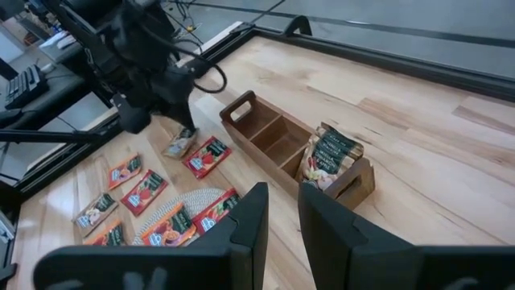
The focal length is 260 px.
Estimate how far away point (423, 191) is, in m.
0.293
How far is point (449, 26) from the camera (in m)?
1.794
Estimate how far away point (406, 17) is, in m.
2.065
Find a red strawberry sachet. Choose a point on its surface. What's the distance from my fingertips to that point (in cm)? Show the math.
Where the fingertips would meet: at (283, 190), depth ≈ 10.9 cm
Red strawberry sachet: at (150, 185), depth ≈ 46.9 cm
Forward = object depth - fingertip depth = 46.9 - 10.9 = 36.0 cm
Right of the fingertips ≈ -20.4 cm
Down from the fingertips ≈ 5.3 cm
Total distance = √(forward² + right² + down²) = √(36.0² + (-20.4)² + 5.3²) = 41.7 cm
